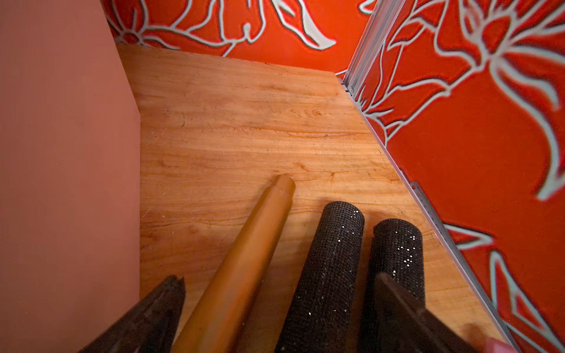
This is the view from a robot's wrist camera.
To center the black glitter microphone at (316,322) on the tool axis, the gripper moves 2.4 centimetres to the right and 4.8 centimetres down.
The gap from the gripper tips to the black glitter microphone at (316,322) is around 5.5 centimetres.
